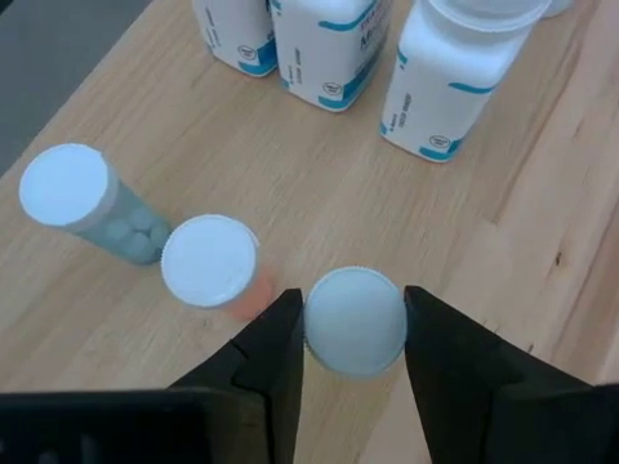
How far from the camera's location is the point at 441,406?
0.259 feet

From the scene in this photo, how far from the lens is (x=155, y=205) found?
18.0 cm

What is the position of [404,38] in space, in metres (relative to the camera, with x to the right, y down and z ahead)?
(0.031, -0.063, 0.137)

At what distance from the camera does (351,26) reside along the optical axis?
143 mm

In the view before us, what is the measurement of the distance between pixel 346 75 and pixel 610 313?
27.8 cm

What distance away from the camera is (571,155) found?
0.341 metres

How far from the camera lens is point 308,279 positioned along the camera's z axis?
0.557 feet

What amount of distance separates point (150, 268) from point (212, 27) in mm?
106

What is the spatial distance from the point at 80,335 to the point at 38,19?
1346 millimetres

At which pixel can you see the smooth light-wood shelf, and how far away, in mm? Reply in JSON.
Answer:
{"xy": [565, 181], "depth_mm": 335}

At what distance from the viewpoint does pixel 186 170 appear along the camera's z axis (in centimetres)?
18.4

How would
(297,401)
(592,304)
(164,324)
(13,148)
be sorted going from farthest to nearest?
(13,148) → (592,304) → (164,324) → (297,401)

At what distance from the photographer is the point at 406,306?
0.101 m

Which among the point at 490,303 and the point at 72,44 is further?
the point at 72,44

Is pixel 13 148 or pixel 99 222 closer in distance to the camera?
pixel 99 222

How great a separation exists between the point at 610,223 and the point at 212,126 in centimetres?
31.3

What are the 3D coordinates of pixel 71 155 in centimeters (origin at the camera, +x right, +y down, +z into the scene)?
(-7.0, -2.2, 12.2)

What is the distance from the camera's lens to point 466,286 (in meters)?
0.313

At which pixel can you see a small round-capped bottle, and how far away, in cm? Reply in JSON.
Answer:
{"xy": [353, 320], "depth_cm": 10.2}
